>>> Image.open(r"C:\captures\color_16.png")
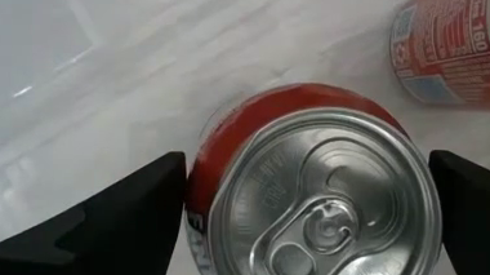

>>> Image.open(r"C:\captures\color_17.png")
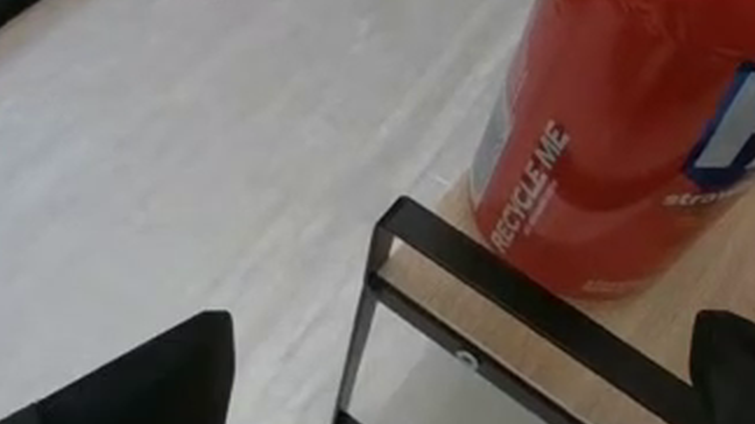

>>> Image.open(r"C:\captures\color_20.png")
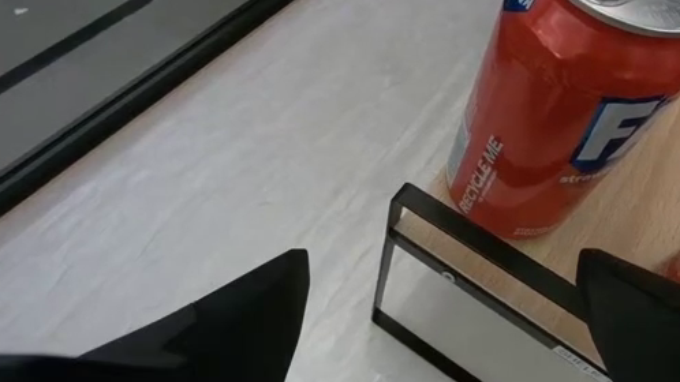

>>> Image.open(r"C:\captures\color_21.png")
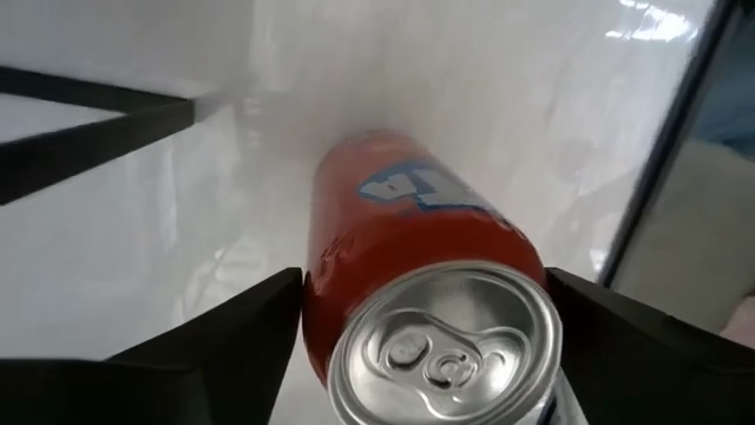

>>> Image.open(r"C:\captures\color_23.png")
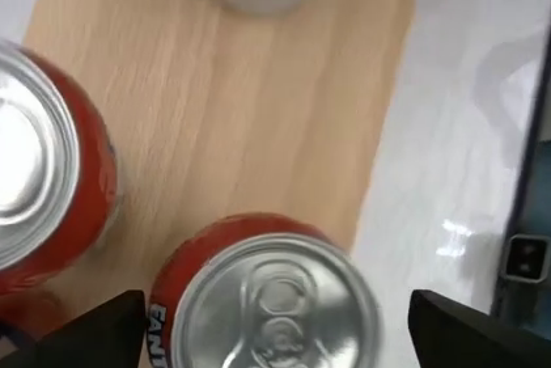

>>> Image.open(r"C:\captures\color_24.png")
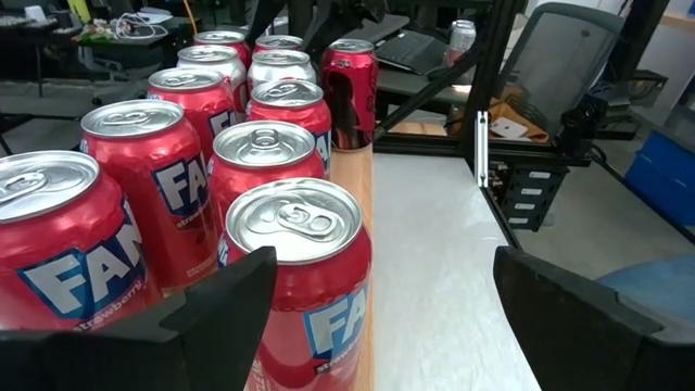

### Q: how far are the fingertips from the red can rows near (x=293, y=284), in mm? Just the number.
36

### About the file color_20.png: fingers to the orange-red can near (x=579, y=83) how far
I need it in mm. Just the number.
66

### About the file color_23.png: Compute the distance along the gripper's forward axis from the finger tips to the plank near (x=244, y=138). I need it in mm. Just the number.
134

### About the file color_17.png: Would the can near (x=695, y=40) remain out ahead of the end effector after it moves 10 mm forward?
yes

